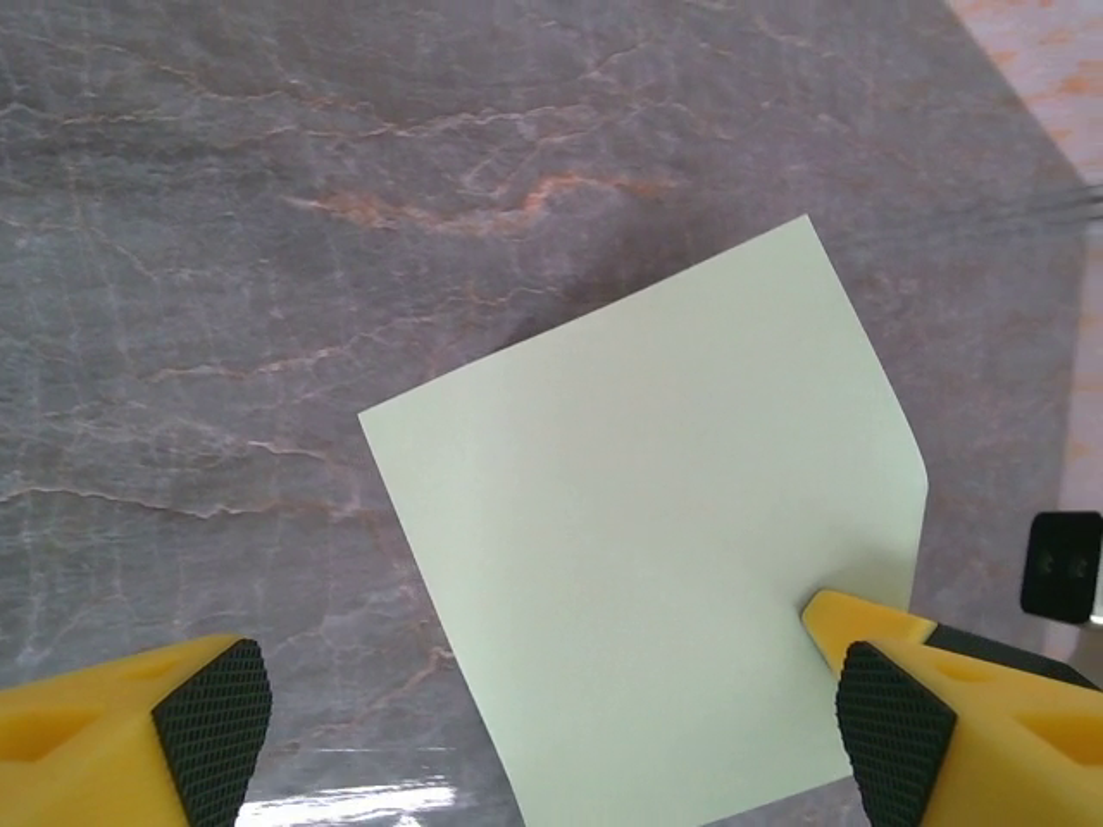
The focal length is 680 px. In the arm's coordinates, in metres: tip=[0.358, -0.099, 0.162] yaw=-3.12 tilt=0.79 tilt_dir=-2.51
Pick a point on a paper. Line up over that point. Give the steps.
Paper: pixel (629, 491)
Where the gripper would land: (250, 517)
Gap right in the picture ≈ 0.119 m
Gap up in the picture ≈ 0.001 m
Picture right, in the arm's axes = (cos(yaw), sin(yaw)) = (cos(-3.12), sin(-3.12)) = (-1.000, -0.022)
Picture up, in the arm's axes = (-sin(yaw), cos(yaw)) = (0.022, -1.000)
Move = gap right · picture right + gap up · picture up = 0.119 · (-1.000, -0.022) + 0.001 · (0.022, -1.000) = (-0.119, -0.004) m
Target = tip + move = (0.358, -0.099) + (-0.119, -0.004) = (0.239, -0.103) m
Length of the move = √((-0.119)² + (-0.004)²) = 0.119 m
Lined up already (within 0.02 m)? 0.119 ≥ 0.02, so no
